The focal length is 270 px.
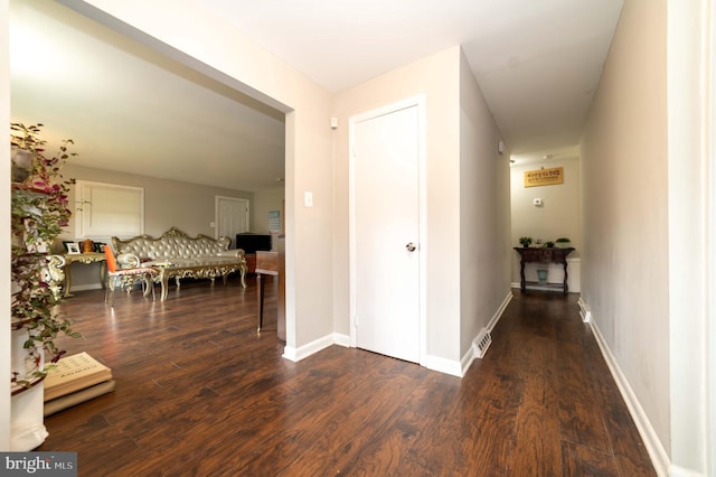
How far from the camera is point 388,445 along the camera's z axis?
4.27 feet

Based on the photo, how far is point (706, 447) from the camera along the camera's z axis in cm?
102

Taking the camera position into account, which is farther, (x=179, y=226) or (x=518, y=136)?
(x=179, y=226)

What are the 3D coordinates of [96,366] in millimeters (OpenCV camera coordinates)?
(-1703, 835, 1770)

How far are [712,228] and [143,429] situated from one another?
2637 mm

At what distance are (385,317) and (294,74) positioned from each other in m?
2.16

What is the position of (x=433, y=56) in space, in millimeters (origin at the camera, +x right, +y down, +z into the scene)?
(576, -1386, 2070)

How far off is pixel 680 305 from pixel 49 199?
9.40 feet

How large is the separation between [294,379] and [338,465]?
2.68 ft

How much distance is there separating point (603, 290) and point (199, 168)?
6.54m

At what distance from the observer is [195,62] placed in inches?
64.2

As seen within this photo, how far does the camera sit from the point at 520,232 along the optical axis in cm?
539

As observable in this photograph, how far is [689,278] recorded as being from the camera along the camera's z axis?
3.48ft

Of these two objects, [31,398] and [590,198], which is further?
[590,198]

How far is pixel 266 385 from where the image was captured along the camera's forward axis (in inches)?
72.0

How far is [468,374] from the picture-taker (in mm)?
1975

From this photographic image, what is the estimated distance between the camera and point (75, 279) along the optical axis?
5.21 m

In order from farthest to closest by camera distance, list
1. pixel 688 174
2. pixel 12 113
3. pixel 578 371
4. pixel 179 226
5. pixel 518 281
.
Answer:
1. pixel 179 226
2. pixel 518 281
3. pixel 12 113
4. pixel 578 371
5. pixel 688 174

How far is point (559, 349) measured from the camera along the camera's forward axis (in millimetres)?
2373

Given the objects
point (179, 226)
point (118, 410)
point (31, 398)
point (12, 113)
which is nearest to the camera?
point (31, 398)

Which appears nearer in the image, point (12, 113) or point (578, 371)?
point (578, 371)

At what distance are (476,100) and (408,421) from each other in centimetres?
260

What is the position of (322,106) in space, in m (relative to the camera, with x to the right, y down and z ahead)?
(-0.33, -1.22, 2.53)
